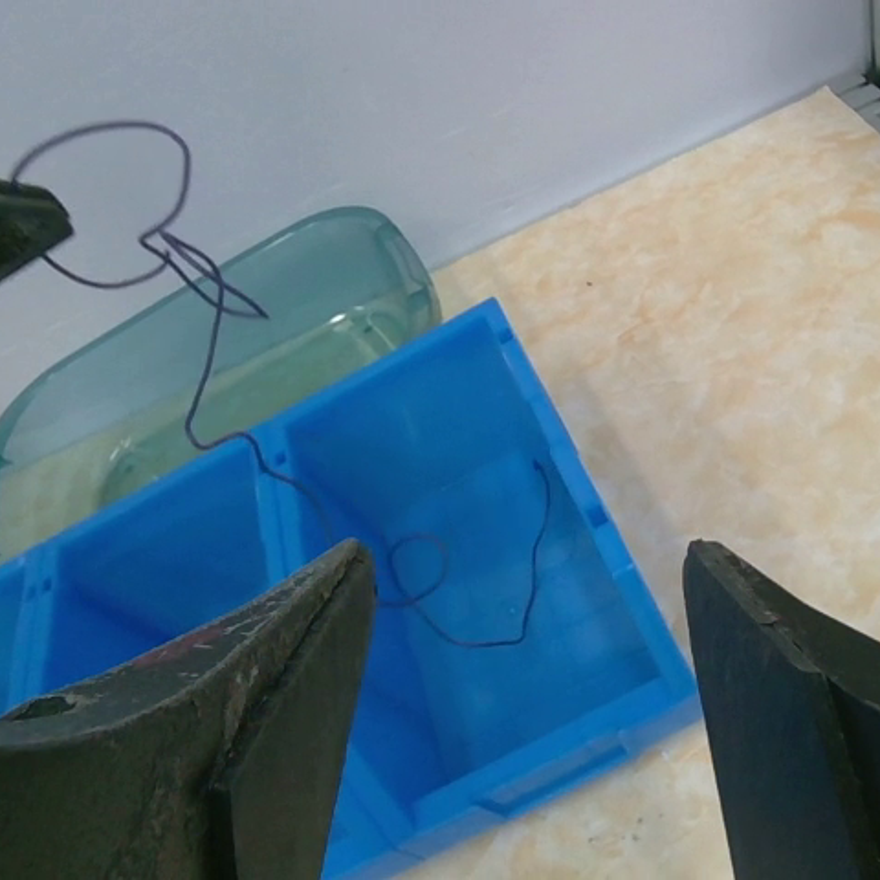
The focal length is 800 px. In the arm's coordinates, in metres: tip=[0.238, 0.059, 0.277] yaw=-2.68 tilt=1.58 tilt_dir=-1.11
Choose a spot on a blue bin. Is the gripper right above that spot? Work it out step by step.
Blue bin: pixel (429, 450)
Going straight down, the gripper lands at: (758, 873)
Gap right in the image ≈ -0.154 m
Gap up in the image ≈ 0.238 m
Image right, in the arm's axes = (cos(yaw), sin(yaw)) = (cos(-2.68), sin(-2.68)) = (-0.895, -0.445)
Image up, in the arm's axes = (-sin(yaw), cos(yaw)) = (0.445, -0.895)
Move = gap right · image right + gap up · image up = -0.154 · (-0.895, -0.445) + 0.238 · (0.445, -0.895) = (0.244, -0.144) m
Target = tip + move = (0.238, 0.059) + (0.244, -0.144) = (0.482, -0.085) m
Distance to move = √(0.244² + (-0.144)²) = 0.283 m
Lined up (within 0.02 m)? 0.283 ≥ 0.02, so no
